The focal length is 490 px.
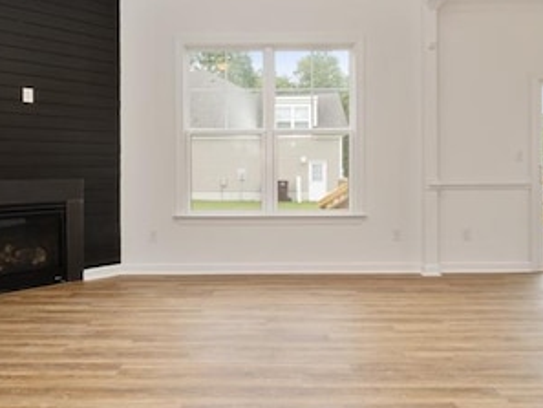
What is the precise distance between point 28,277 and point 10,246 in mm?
324

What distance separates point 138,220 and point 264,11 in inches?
98.1

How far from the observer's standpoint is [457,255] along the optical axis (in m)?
5.10

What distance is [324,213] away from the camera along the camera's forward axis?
16.7 ft

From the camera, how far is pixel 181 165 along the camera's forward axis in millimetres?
5020

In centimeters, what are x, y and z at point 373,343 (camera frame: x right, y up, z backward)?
(61, -82, -305)

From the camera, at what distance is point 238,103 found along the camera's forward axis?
5.09 metres

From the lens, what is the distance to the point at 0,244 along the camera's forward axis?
13.9 ft

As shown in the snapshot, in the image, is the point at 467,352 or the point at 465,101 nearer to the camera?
the point at 467,352

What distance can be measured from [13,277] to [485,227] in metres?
4.51

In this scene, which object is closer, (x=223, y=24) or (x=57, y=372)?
(x=57, y=372)

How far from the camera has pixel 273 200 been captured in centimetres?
513

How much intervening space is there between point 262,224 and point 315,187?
67 cm

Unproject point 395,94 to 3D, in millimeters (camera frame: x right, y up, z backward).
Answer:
(1250, 1127, -4951)

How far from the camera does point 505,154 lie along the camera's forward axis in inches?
199

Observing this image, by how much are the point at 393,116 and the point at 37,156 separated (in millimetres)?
3429

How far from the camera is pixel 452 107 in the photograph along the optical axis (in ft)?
16.4

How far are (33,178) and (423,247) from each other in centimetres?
376

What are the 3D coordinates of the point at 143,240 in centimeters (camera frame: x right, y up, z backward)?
(-131, -36, -503)

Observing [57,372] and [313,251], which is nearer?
[57,372]

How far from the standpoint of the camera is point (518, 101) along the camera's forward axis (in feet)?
16.5
